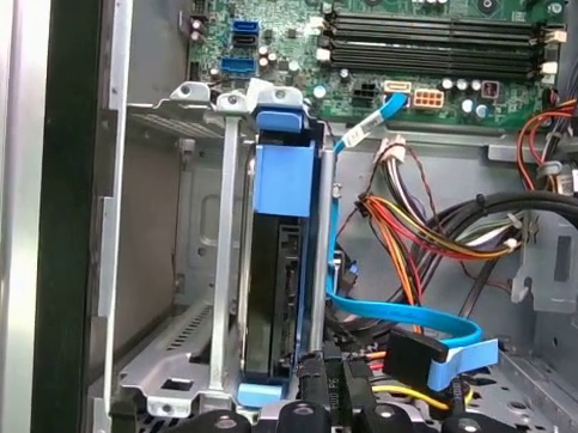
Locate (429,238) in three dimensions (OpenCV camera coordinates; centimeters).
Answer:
(7.9, 1.2, 26.7)

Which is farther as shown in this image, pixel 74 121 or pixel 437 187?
pixel 437 187

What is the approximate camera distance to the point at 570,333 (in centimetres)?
28.1

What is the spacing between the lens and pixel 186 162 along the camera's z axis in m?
0.34

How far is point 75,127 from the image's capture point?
6.64 inches

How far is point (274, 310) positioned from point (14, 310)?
26.7 centimetres

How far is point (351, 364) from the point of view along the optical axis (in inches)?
6.19

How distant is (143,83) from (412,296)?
0.623ft

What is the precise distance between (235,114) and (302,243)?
5.7cm

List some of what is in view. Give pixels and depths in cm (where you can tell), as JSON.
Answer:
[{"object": "disk", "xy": [274, 267], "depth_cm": 18.8}, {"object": "blue data cable", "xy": [413, 312]}]

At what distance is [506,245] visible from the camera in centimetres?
27.1

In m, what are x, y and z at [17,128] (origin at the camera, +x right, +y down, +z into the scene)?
(-0.203, -0.066, 0.351)

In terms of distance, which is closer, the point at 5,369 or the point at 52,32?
the point at 52,32

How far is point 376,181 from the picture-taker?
12.91 inches

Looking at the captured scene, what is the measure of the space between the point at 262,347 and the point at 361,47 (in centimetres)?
21.1

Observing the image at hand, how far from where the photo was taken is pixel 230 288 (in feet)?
0.63

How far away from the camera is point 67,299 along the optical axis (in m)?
0.17

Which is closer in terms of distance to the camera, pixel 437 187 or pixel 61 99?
pixel 61 99
